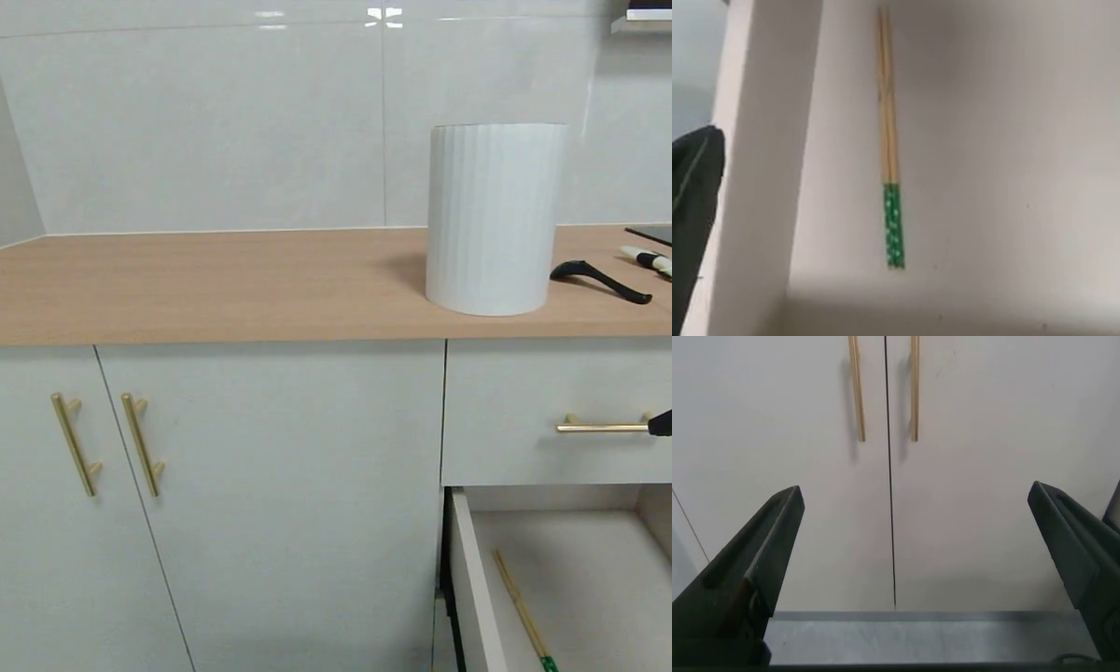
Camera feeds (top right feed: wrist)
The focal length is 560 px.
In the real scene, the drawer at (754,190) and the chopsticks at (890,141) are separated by fourteen centimetres, point to point.
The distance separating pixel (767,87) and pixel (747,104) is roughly three centimetres.
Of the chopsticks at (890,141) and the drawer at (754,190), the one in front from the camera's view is the drawer.
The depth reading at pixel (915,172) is forty-nine centimetres.
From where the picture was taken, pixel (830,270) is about forty-eight centimetres away.
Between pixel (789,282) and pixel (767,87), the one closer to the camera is pixel (767,87).
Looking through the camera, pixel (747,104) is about thirty-nine centimetres away.
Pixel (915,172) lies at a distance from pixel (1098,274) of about seventeen centimetres.
